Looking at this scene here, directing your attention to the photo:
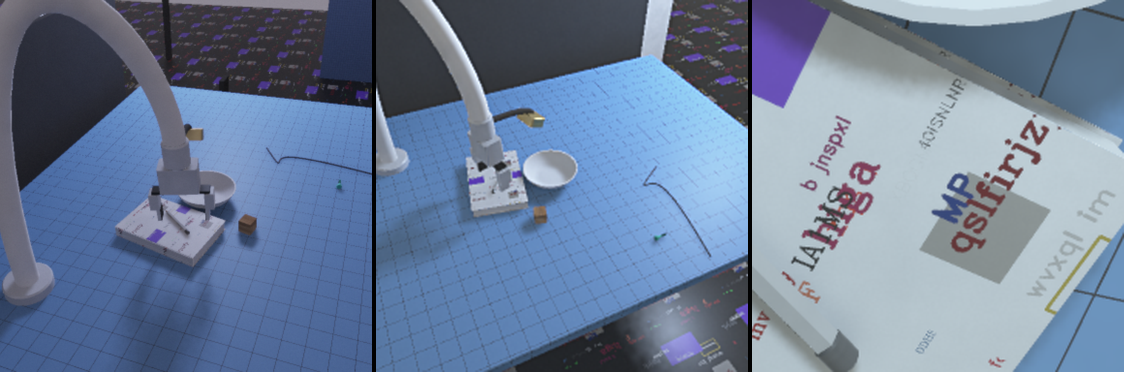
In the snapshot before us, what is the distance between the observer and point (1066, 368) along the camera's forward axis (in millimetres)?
219

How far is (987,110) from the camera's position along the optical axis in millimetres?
155

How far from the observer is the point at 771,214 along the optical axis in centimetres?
15.8

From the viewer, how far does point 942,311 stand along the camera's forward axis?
6.93 inches

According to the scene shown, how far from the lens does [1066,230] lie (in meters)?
0.17

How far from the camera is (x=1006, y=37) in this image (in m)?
0.17

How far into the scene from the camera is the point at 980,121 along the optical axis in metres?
0.15

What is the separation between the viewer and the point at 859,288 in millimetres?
170

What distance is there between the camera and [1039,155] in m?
0.16
